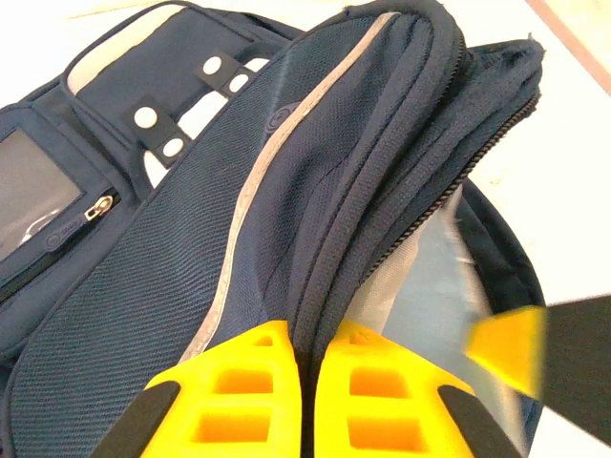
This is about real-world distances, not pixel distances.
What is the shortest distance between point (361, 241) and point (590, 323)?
0.11 meters

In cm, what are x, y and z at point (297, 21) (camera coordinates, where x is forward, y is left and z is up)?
(42.8, 0.8, 23.7)

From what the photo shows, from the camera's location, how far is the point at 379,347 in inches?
2.99

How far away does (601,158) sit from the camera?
0.39 m

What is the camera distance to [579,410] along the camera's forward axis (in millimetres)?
131

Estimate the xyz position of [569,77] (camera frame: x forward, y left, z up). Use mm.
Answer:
(430, -309, 174)

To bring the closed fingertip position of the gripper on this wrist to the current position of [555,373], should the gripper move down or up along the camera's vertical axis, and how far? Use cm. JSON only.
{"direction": "down", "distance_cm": 2.5}

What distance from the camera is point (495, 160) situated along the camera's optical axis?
376 millimetres

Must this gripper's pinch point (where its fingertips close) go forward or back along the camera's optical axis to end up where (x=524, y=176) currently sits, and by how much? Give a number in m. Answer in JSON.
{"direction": "forward", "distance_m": 0.276}

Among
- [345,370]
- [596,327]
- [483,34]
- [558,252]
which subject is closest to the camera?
[345,370]

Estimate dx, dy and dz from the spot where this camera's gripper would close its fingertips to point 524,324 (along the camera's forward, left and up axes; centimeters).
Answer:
(5.7, -8.9, -1.0)

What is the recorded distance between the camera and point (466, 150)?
0.08m

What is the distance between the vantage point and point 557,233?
0.35m

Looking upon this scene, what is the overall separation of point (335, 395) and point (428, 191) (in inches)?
1.90

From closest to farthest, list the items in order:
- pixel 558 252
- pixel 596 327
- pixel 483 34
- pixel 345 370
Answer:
pixel 345 370, pixel 596 327, pixel 558 252, pixel 483 34

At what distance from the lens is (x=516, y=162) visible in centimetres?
37.7

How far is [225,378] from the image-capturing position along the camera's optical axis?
70 mm

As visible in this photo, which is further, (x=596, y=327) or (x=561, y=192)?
(x=561, y=192)

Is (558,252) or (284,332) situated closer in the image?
(284,332)

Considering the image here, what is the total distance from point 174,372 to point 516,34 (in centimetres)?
54.4

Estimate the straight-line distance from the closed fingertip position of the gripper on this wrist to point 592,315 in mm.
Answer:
115

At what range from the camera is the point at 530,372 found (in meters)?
0.14

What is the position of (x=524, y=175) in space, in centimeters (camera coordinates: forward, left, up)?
(37.3, -22.2, 5.3)

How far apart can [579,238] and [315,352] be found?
0.38 metres

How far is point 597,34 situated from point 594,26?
12 millimetres
